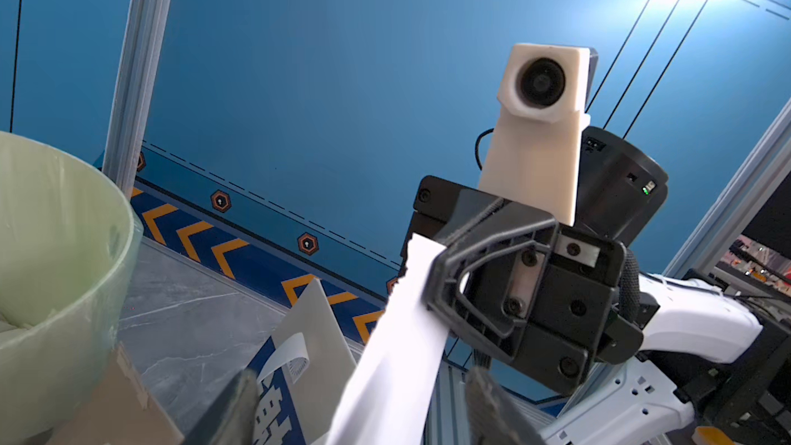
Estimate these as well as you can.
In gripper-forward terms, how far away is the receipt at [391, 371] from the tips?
15 mm
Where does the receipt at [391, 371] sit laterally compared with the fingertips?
8 mm right
